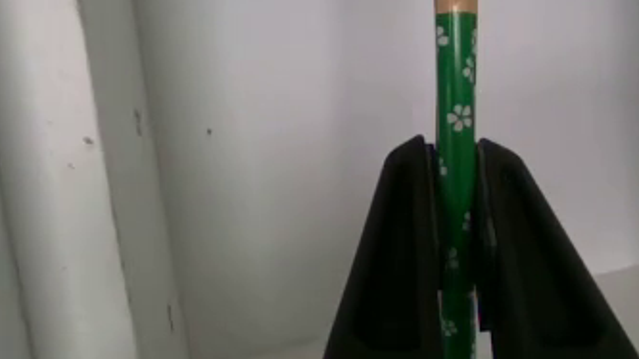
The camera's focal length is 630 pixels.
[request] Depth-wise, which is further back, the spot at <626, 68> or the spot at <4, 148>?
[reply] My answer is the spot at <626, 68>.
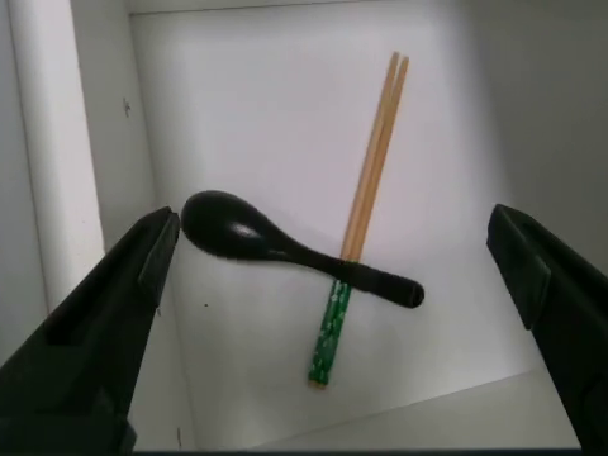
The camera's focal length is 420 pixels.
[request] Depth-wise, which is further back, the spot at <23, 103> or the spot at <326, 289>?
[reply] My answer is the spot at <326, 289>.
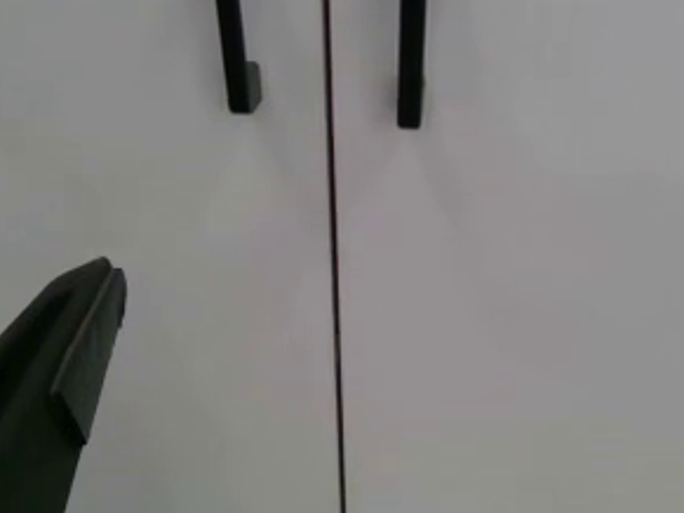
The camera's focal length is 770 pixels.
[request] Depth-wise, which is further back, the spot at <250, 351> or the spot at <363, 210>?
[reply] My answer is the spot at <250, 351>.
